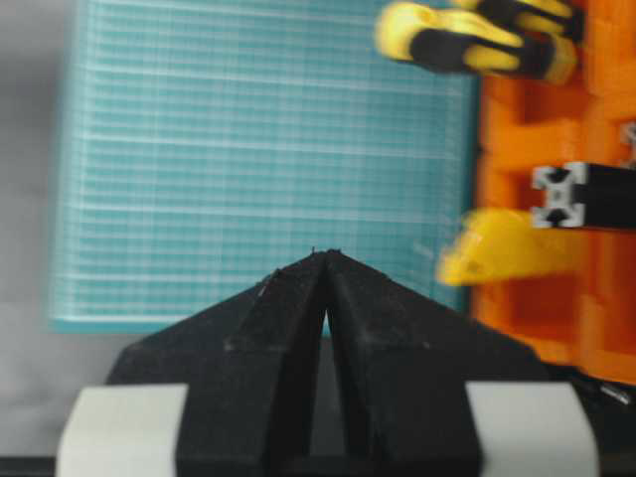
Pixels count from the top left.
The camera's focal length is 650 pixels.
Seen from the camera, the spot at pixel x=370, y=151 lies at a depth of 0.470 m.
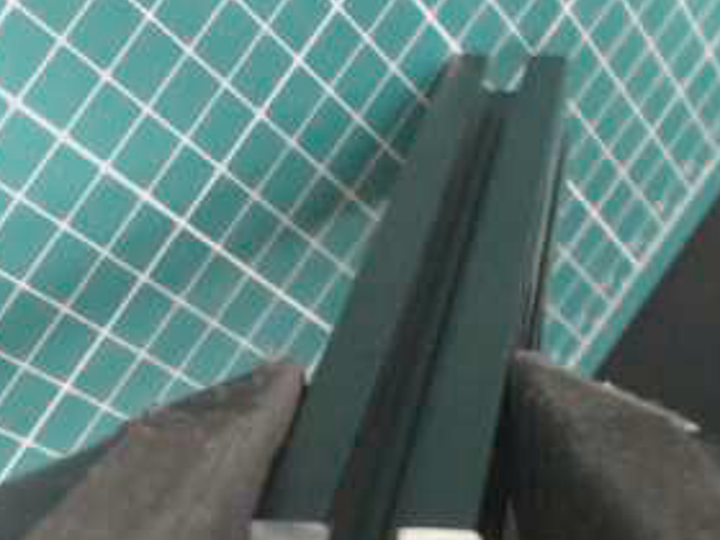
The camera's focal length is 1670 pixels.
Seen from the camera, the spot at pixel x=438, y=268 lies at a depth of 0.183 m.
